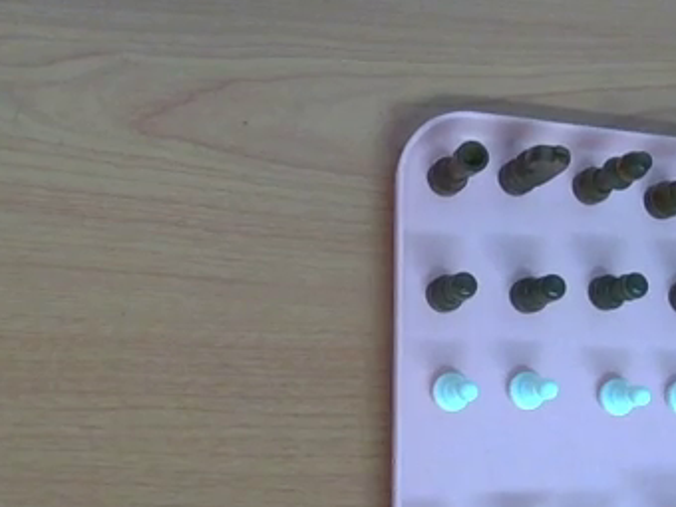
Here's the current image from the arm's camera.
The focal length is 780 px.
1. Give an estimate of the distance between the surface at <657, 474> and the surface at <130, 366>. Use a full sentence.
The straight-line distance between the surface at <657, 474> and the surface at <130, 366> is 0.231 metres.
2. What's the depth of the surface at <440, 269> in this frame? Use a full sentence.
The camera is separated from the surface at <440, 269> by 0.335 metres.
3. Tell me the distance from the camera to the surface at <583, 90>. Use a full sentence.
By my estimate, the surface at <583, 90> is 0.375 metres from the camera.
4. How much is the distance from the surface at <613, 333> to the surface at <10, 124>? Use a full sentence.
The straight-line distance between the surface at <613, 333> and the surface at <10, 124> is 0.270 metres.
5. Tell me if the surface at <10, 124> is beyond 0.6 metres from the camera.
no
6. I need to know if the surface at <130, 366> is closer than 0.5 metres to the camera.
yes
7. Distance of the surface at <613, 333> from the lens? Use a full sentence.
Looking through the camera, the surface at <613, 333> is about 0.350 metres away.
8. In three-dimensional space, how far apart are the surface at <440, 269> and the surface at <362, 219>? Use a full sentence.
The direct distance between the surface at <440, 269> and the surface at <362, 219> works out to 0.040 metres.
